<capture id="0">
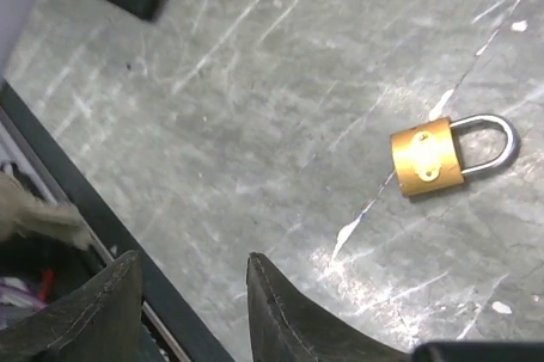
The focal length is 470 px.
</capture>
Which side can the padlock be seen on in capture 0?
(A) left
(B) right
B

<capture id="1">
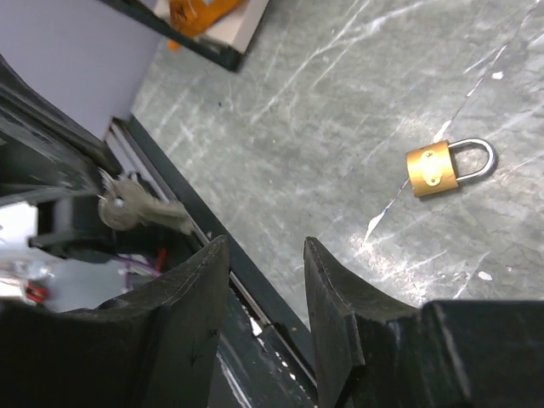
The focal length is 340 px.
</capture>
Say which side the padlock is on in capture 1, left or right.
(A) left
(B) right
B

